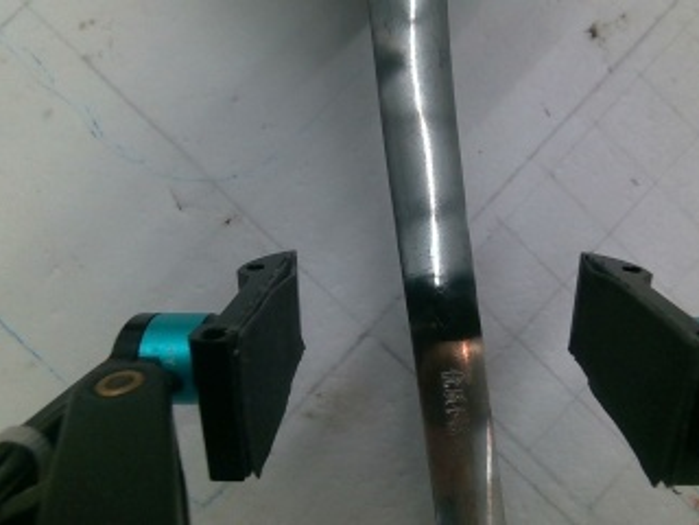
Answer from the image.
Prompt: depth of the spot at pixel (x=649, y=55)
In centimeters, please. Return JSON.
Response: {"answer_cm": 12.7}

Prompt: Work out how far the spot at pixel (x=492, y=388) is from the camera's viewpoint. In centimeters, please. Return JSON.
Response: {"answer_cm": 12.6}

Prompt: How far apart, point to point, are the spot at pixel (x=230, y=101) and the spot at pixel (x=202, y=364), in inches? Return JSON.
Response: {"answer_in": 3.4}

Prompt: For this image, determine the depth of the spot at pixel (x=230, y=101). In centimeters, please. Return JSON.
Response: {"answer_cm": 13.1}

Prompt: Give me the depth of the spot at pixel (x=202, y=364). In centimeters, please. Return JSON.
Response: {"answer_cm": 6.9}

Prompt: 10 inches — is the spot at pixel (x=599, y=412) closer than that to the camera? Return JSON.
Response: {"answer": true}

